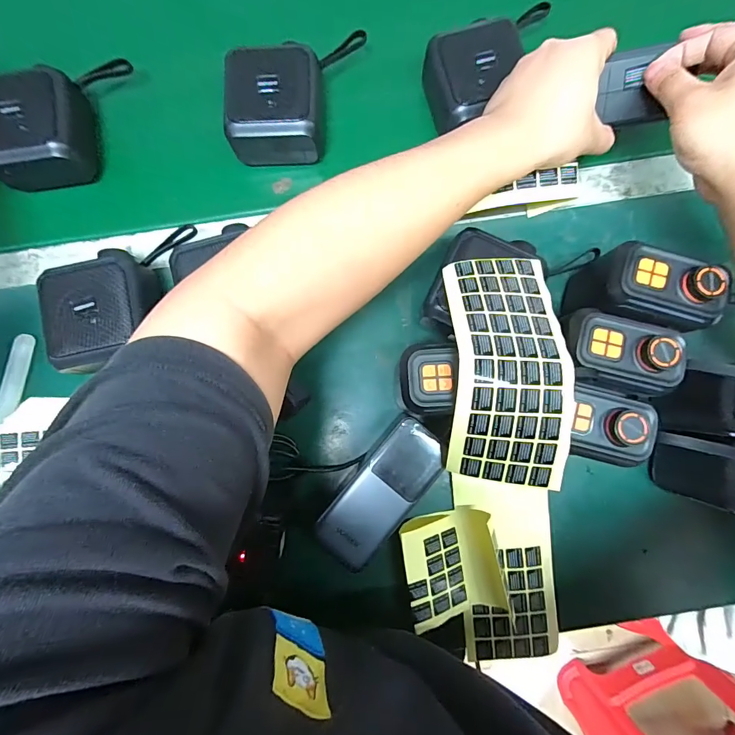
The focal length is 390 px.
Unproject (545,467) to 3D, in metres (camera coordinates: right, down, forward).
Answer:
(0.133, 0.074, 0.295)

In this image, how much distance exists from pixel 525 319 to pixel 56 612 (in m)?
0.304

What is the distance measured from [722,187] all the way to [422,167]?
0.687 feet

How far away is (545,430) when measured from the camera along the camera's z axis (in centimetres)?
28.6

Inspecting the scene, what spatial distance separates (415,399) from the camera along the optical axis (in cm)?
29.3

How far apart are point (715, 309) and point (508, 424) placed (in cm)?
18.2

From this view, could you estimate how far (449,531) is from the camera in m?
0.362

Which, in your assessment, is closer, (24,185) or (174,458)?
(174,458)

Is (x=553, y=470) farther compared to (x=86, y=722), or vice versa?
(x=553, y=470)

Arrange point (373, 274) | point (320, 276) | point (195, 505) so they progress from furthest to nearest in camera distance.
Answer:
1. point (373, 274)
2. point (320, 276)
3. point (195, 505)

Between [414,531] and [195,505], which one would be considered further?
[414,531]

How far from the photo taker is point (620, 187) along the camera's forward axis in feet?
1.309

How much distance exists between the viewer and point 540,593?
1.177ft

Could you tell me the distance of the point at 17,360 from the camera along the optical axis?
14.99 inches

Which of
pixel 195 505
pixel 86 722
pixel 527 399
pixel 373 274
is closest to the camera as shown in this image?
pixel 86 722

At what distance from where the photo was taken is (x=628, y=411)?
0.919ft

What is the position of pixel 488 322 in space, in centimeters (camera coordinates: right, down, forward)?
(9.1, -3.4, 29.6)

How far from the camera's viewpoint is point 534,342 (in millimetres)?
292

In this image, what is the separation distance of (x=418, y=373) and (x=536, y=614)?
0.256 metres

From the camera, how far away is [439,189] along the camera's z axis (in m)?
0.256

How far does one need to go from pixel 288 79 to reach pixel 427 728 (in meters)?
0.487

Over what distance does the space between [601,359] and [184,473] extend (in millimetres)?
287

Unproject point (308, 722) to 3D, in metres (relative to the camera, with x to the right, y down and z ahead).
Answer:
(-0.028, 0.169, 0.188)
